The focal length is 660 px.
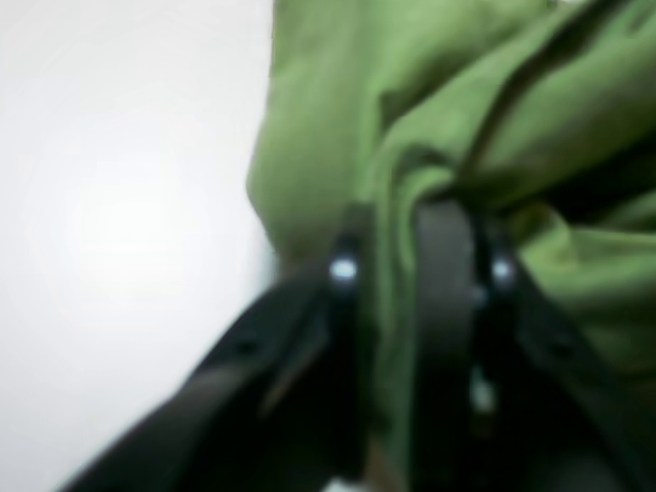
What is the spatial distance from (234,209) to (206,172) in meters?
0.015

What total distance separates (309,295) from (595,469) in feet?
0.155

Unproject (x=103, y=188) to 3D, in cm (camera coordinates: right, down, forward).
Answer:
(-6.5, -1.7, 20.5)

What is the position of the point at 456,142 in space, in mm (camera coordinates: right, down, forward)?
(23, -18, 116)

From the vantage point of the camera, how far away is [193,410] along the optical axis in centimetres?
7.4

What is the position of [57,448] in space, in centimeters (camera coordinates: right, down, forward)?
(-6.6, 5.1, 16.9)

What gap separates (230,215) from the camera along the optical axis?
8.11 inches

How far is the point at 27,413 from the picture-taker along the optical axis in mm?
173

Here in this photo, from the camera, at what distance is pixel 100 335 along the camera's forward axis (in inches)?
7.26

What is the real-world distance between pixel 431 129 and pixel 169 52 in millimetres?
139

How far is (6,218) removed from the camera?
197mm

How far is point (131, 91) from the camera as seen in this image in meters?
0.221

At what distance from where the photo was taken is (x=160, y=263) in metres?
0.196

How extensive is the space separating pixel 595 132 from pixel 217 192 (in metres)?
0.120

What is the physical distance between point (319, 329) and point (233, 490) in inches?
1.04

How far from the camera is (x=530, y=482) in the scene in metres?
0.084

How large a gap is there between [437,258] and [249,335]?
1.15 inches

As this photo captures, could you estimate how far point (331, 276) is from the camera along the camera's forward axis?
0.331 ft
